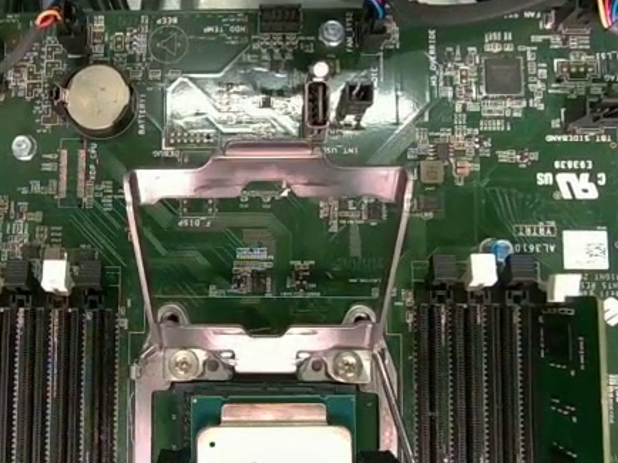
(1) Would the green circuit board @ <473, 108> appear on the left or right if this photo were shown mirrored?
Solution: left
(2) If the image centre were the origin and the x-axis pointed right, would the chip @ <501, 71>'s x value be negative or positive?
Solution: positive
